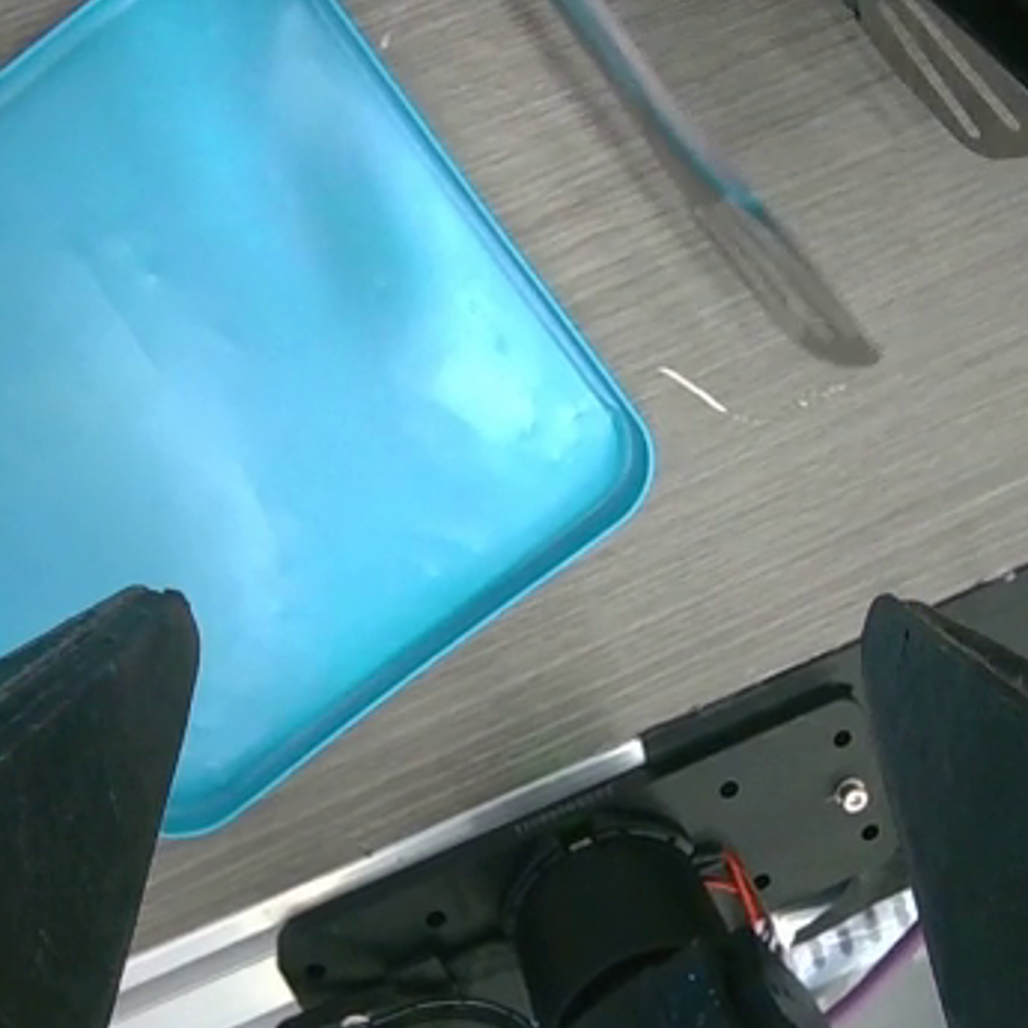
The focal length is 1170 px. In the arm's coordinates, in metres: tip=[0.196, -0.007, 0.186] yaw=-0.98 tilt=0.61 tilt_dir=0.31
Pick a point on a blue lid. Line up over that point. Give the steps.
Blue lid: pixel (174, 317)
Where the gripper would land: (405, 354)
Error right in the picture: about -0.058 m
Error up in the picture: about 0.012 m
Picture right, in the arm's axes = (cos(yaw), sin(yaw)) = (cos(-0.98), sin(-0.98)) = (0.557, -0.830)
Picture up, in the arm's axes = (-sin(yaw), cos(yaw)) = (0.830, 0.557)
Move = error right * picture right + error up * picture up = -0.058 * (0.557, -0.830) + 0.012 * (0.830, 0.557) = (-0.022, 0.055) m
Goal = tip + move = (0.196, -0.007) + (-0.022, 0.055) = (0.174, 0.048) m
Length of the move = sqrt((-0.022)^2 + 0.055^2) = 0.059 m
Lined up to begin with (within 0.02 m)? 0.059 >= 0.02, so no
